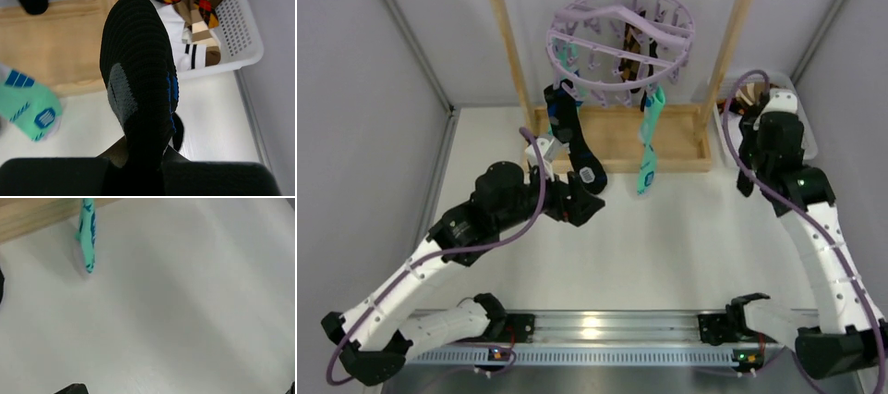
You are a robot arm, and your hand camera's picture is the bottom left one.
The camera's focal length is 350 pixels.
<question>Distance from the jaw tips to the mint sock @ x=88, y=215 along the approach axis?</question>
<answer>293 millimeters</answer>
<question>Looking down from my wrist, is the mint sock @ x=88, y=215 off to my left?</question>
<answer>Yep</answer>
